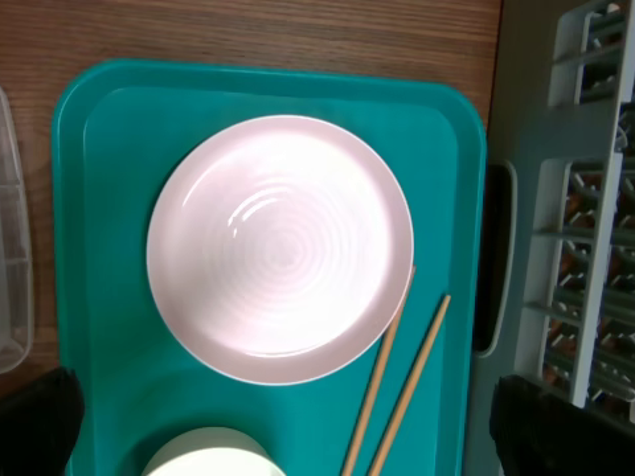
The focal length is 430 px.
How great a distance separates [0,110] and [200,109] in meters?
0.120

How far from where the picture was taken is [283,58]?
11.75 inches

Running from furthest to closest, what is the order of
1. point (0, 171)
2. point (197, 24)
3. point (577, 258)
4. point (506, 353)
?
point (506, 353), point (577, 258), point (197, 24), point (0, 171)

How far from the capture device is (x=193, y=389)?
0.305 meters

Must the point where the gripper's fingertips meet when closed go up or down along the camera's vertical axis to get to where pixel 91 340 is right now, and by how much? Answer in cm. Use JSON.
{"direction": "down", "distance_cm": 3.6}

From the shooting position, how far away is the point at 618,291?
0.372 metres

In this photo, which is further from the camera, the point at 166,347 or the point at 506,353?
the point at 506,353

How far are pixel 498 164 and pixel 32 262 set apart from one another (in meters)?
0.341

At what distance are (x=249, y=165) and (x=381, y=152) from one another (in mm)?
101

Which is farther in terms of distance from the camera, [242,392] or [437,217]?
[437,217]

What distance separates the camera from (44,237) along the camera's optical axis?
26.6 cm

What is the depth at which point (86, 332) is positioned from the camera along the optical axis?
0.277 meters

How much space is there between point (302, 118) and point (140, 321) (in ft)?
0.580

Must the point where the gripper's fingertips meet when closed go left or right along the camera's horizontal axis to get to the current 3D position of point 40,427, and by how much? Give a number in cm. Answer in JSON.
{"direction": "left", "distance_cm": 4.5}

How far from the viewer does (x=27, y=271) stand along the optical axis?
0.262 m

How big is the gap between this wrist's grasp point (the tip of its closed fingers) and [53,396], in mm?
47

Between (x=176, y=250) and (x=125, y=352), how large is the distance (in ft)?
0.264

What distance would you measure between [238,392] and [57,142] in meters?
0.209

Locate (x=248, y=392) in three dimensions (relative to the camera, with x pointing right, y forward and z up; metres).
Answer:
(-0.052, 0.317, -0.115)

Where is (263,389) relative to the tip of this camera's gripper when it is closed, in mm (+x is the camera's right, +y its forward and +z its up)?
(-33, 225, -80)

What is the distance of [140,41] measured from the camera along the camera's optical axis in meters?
0.270

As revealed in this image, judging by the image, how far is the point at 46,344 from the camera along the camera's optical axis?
27.4cm

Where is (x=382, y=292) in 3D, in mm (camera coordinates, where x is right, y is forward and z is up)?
(49, 328, -41)

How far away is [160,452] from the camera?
0.285 m

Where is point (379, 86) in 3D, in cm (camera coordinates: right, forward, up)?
(4.3, 30.8, 10.7)

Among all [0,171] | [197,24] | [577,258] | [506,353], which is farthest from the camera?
[506,353]
